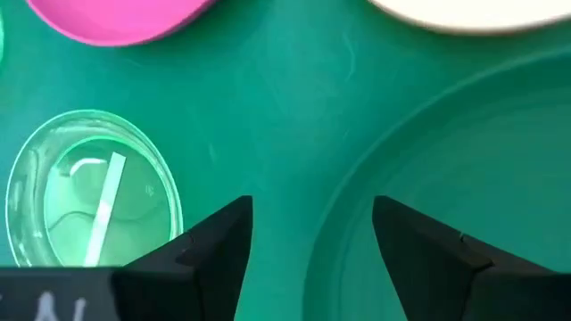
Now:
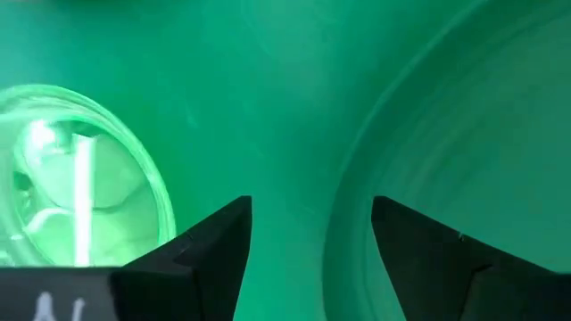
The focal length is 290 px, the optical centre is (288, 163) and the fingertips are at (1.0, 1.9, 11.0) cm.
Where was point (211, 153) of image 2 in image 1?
[225, 183]
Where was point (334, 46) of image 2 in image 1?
[334, 113]
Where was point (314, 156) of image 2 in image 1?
[310, 196]
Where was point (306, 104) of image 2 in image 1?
[309, 154]
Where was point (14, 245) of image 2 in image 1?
[34, 243]
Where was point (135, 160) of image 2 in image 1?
[160, 180]
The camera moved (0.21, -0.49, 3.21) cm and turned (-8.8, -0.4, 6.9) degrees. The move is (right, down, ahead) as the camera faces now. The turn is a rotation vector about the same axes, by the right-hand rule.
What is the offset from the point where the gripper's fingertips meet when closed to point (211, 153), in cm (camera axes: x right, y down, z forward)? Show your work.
In image 1: (225, 183)
Lens distortion: small
Without the rotation = (225, 183) rotated by (8.8, 0.4, -6.9) degrees = (227, 146)
Parallax in x = 227 - 211 = 16 px
Pixels from centre = 227 - 288 = -61 px
Depth = (focal length * move right - pixels from centre * move ahead) / parallax = (290 * 0.21 - (-61) * 3.21) / 16 = (60.9 - (-195.81)) / 16 = 256.71 / 16 = 16.0 cm
Right of the camera = (x - centre x) * depth / focal length = (211 - 288) * 16.0 / 290 = -4.2 cm
Down from the camera = (y - centre y) * depth / focal length = (153 - 163) * 16.0 / 290 = -0.6 cm
From the fingertips = (right, down, depth) - fingertips = (-4.2, -0.6, 16.0) - (1.0, 1.9, 11.0) = (-5.2, -2.5, 5.0) cm
Would the fingertips close on that exact spot? no
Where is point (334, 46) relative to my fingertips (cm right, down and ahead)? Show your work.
In image 1: (334, 113)
Lens distortion: small
Without the rotation = (334, 113) rotated by (8.8, 0.4, -6.9) degrees = (329, 60)
Parallax in y = 60 - 46 = 14 px
Pixels from centre = 60 - 163 = -103 px
Depth = (focal length * move down - pixels from centre * move ahead) / parallax = (290 * (-0.49) - (-103) * 3.21) / 14 = (-142.1 - (-330.63)) / 14 = 188.53 / 14 = 13.5 cm
Right of the camera = (x - centre x) * depth / focal length = (334 - 288) * 13.5 / 290 = 2.1 cm
Down from the camera = (y - centre y) * depth / focal length = (46 - 163) * 13.5 / 290 = -5.4 cm
From the fingertips = (right, down, depth) - fingertips = (2.1, -5.4, 13.5) - (1.0, 1.9, 11.0) = (1.1, -7.3, 2.5) cm
Would the fingertips close on that exact spot? no
